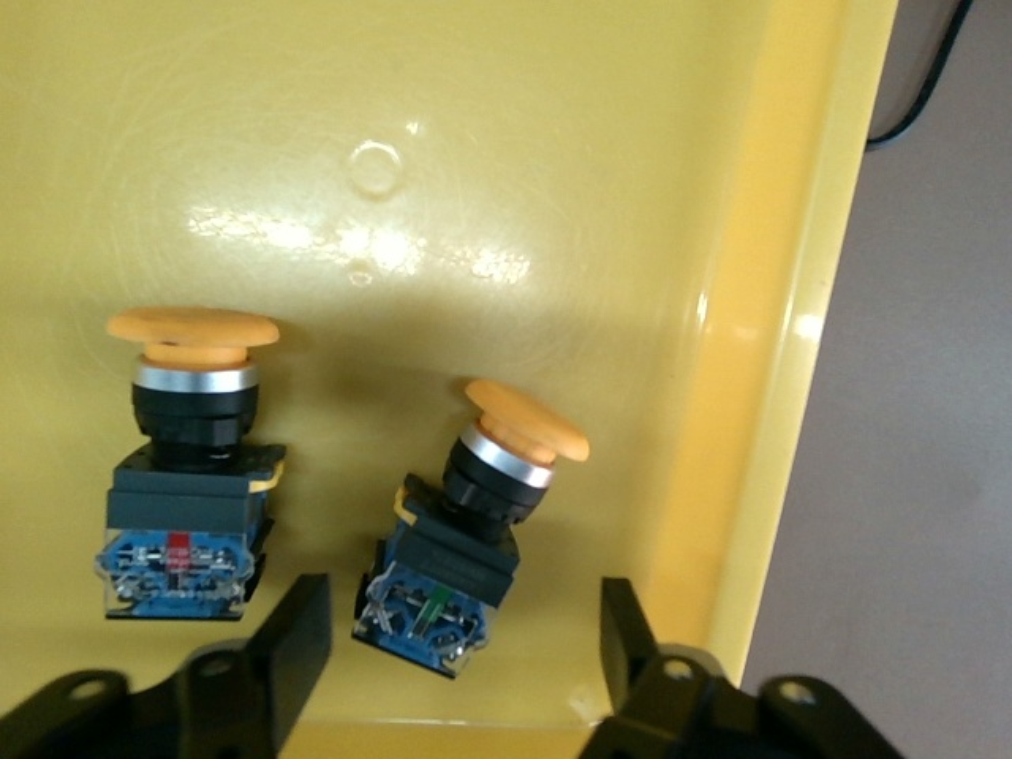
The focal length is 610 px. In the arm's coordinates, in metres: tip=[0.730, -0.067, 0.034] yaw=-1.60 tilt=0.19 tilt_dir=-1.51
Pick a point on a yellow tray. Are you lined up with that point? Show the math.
Yellow tray: at (581, 204)
Spot straight below the gripper: (467, 598)
Error right in the image: about 0.040 m
Error up in the image: about 0.110 m
Image right, in the arm's axes = (cos(yaw), sin(yaw)) = (cos(-1.60), sin(-1.60)) = (-0.029, -1.000)
Image up, in the arm's axes = (-sin(yaw), cos(yaw)) = (1.000, -0.029)
Move = error right * image right + error up * image up = 0.040 * (-0.029, -1.000) + 0.110 * (1.000, -0.029) = (0.109, -0.043) m
New position = tip + move = (0.730, -0.067) + (0.109, -0.043) = (0.839, -0.110) m
Distance to move = sqrt(0.109^2 + (-0.043)^2) = 0.117 m
Lined up (within 0.02 m)? 0.117 >= 0.02, so no
